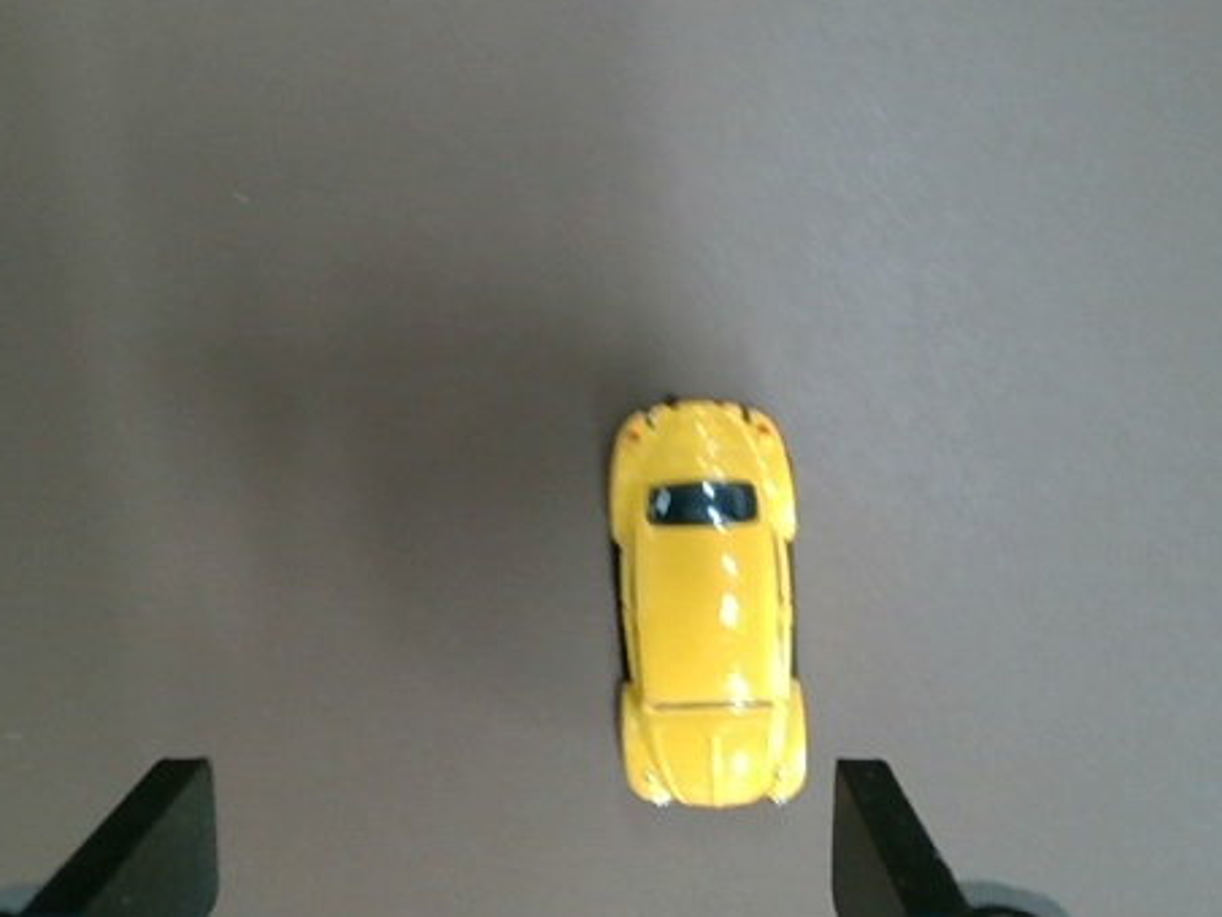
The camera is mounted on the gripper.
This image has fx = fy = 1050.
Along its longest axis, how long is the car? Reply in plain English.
Maybe 10.4 cm.

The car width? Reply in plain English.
Looks like 4.3 cm.

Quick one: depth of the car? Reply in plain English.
Close to 25.0 cm.

